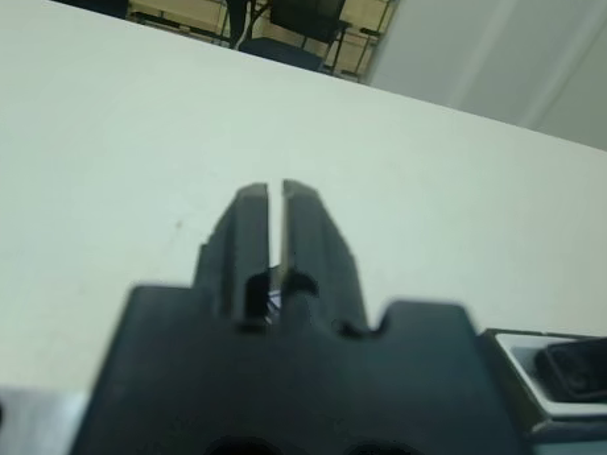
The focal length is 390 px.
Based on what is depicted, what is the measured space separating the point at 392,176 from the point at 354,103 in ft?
0.984

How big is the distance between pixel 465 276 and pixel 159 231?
0.219 metres

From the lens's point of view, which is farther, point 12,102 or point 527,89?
point 527,89

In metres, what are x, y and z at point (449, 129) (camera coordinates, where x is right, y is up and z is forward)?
(0.254, 0.171, 0.703)

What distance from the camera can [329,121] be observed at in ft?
1.787

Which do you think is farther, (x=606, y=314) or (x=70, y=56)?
(x=70, y=56)

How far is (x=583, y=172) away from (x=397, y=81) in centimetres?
226.8

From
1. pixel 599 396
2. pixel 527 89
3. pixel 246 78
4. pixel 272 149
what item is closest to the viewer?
pixel 599 396

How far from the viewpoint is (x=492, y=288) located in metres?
0.294

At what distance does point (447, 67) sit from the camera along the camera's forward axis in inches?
105.82

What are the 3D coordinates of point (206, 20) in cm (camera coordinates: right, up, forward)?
(-66.6, 142.6, 261.0)

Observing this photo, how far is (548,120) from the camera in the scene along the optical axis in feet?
8.964

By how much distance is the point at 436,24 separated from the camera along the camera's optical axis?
2572 millimetres

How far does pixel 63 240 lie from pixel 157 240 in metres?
0.050

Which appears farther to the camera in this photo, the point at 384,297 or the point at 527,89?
the point at 527,89

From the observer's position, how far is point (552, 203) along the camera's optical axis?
50.5cm

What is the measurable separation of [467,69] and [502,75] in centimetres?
22.2

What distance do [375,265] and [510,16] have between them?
286.6 cm

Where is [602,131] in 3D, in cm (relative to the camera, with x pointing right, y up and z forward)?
(171.5, 55.6, 236.4)

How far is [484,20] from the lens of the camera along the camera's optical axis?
2.520 m

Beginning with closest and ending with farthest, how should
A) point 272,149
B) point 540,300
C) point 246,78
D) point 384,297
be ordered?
point 384,297, point 540,300, point 272,149, point 246,78

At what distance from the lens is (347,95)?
727 millimetres

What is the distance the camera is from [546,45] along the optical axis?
2543 mm
